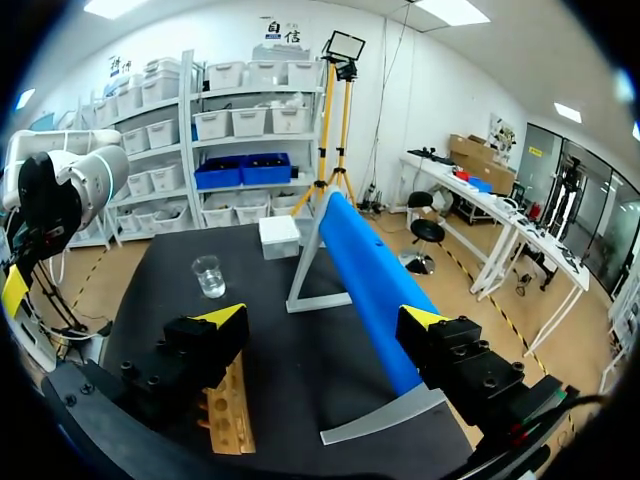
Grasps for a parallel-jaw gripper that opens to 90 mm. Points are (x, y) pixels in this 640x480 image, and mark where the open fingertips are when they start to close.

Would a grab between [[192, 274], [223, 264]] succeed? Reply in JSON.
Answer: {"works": true}

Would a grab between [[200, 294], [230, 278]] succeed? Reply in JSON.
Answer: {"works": false, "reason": "slips"}

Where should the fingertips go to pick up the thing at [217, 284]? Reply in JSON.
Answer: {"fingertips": [[192, 279], [225, 267]]}

